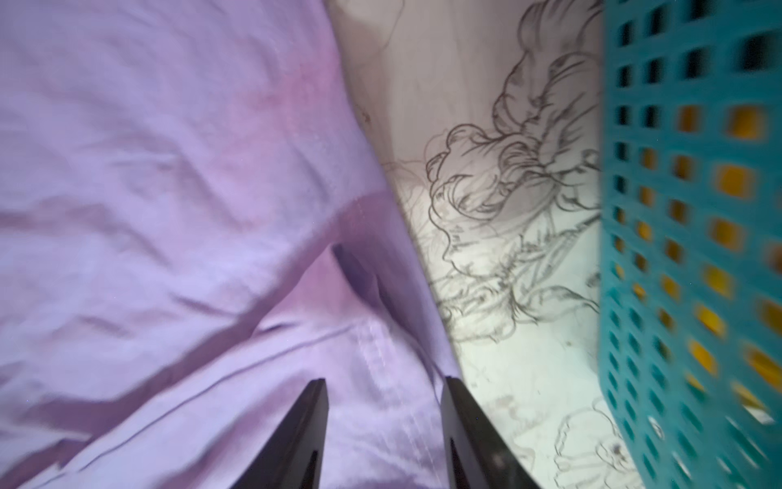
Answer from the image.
(1) With pixel x increasing to the right, is the image centre's x minus the teal lattice basket @ column 690, row 320's x-coordinate positive or negative?
1) positive
2) negative
Solution: 2)
(2) Right or left: which direction should I push the teal lattice basket @ column 690, row 320 to widen its gap from the photo's centre line?
1) right
2) left
Solution: 1)
(3) In a list sorted by decreasing x-coordinate, would an object exactly at the image centre come after or before the lavender cloth @ column 210, row 269?
1) after
2) before
Solution: 2)
